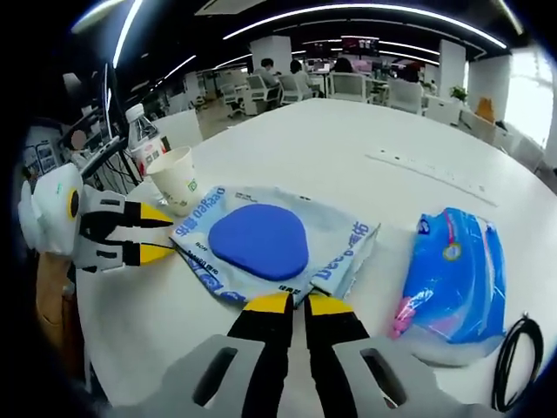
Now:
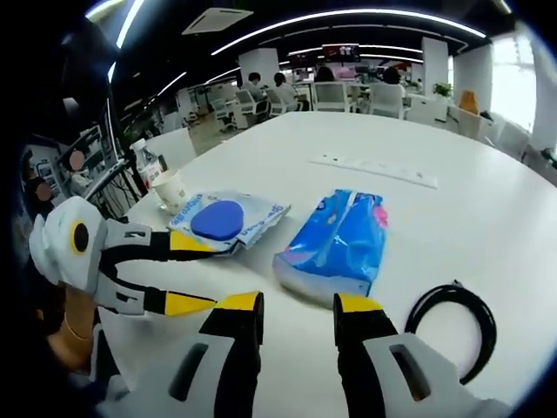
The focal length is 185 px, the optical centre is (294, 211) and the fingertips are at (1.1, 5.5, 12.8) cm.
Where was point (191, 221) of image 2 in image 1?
[210, 233]
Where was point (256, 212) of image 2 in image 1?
[326, 228]
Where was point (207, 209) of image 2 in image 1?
[237, 214]
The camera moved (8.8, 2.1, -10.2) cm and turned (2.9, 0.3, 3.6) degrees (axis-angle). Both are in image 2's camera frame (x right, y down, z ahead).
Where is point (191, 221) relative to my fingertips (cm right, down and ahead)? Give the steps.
In image 1: (210, 233)
Lens distortion: noticeable, but triangulation still works here
With the camera's turn undone = (210, 233) rotated by (-2.9, -0.3, -3.6) degrees = (210, 248)
Shift in y = 248 - 221 = 27 px
Pixels from centre = 248 - 211 = 37 px
Depth = (focal length × move down - pixels from centre × move ahead) / shift = (185 × 2.1 - 37 × (-10.2)) / 27 = (388.5 - (-377.4)) / 27 = 765.9 / 27 = 28.4 cm
Right of the camera ≈ -17.8 cm
Down from the camera ≈ 1.7 cm
Offset = (right, down, depth) - fingertips = (-17.8, 1.7, 28.4) - (1.1, 5.5, 12.8) = (-18.9, -3.8, 15.6) cm
Between the fingers? no
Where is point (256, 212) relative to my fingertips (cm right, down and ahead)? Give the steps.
In image 1: (326, 228)
Lens distortion: small
With the camera's turn undone = (326, 228) rotated by (-2.9, -0.3, -3.6) degrees = (326, 235)
Shift in x = 326 - 256 = 70 px
Pixels from centre = 326 - 294 = 32 px
Depth = (focal length × move right - pixels from centre × move ahead) / shift = (185 × 8.8 - 32 × (-10.2)) / 70 = (1628 - (-326.4)) / 70 = 1954.4 / 70 = 27.9 cm
Right of the camera ≈ -5.8 cm
Down from the camera ≈ 0.0 cm
Offset = (right, down, depth) - fingertips = (-5.8, 0.0, 27.9) - (1.1, 5.5, 12.8) = (-6.9, -5.5, 15.1) cm
Between the fingers? no
